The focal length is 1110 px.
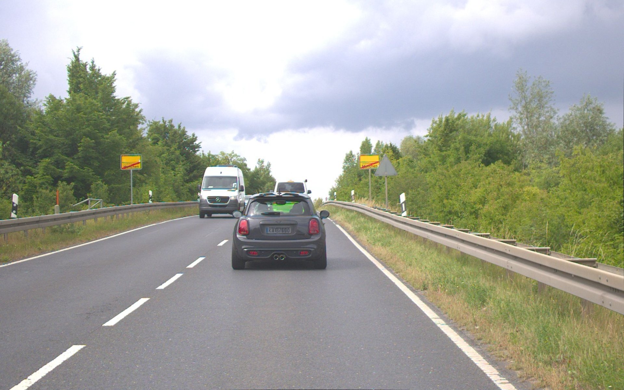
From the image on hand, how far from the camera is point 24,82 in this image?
243 feet

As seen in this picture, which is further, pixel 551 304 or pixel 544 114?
pixel 544 114

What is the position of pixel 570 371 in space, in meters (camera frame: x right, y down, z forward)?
(2.04, 1.41, 8.72)

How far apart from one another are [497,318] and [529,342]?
1.90 metres

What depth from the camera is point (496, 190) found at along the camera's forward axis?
27714 mm

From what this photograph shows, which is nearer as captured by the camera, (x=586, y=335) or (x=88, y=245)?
(x=586, y=335)

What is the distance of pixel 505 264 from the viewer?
1362cm

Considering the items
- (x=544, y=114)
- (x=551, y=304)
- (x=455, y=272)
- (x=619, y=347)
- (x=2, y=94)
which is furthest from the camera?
(x=2, y=94)

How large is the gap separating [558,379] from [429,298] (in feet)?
22.4

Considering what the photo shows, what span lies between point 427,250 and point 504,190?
19.6ft

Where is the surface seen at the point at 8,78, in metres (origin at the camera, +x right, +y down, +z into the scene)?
(-19.47, -7.23, 71.98)

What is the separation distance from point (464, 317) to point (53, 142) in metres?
47.0

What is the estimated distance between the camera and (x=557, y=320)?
35.4 ft

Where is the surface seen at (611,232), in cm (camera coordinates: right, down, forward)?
(437, 59, 1615)

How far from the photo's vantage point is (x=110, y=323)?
12330 millimetres

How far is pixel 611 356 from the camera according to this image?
27.0 ft

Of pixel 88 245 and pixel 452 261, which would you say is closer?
pixel 452 261

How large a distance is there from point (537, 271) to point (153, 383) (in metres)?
4.96

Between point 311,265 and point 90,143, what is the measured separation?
36.1m

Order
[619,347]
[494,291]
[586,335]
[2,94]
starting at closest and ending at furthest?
[619,347] < [586,335] < [494,291] < [2,94]

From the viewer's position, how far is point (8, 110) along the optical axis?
5811cm

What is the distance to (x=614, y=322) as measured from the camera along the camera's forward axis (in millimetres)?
10057

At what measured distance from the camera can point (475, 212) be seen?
90.6 ft
